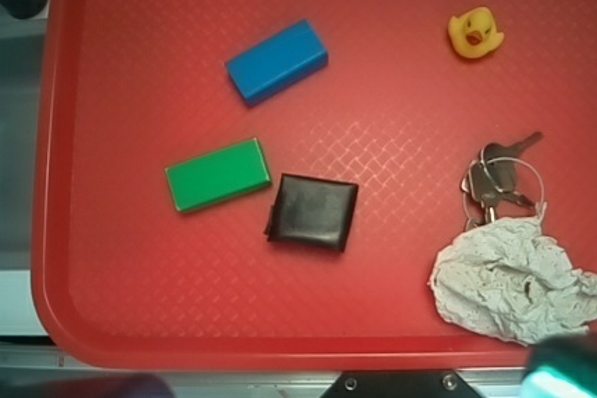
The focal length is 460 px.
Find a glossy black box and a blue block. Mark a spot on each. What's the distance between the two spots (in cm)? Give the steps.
Glossy black box: pixel (315, 212), depth ≈ 27.2 cm
Blue block: pixel (277, 59), depth ≈ 28.8 cm
Gap in the image plane ≈ 10.2 cm
Depth gap = 28.8 - 27.2 = 1.6 cm
Total distance = √(gap in the image plane² + depth gap²) = √(10.2² + 1.6²) = 10.3 cm
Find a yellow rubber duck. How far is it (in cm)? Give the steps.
Pixel: (476, 34)
Edges: (452, 44), (496, 22)
Size in pixels = √((496 - 452)² + (44 - 22)²) = 49 px
True size ≈ 3.0 cm
Depth = focal length · true size / size in pixels = 460 · 3.0 / 49 = 28.2 cm
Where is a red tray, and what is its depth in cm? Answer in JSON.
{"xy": [134, 305], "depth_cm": 28.5}
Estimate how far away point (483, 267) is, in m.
0.279
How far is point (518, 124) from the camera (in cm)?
30.2
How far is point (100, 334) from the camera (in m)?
0.281
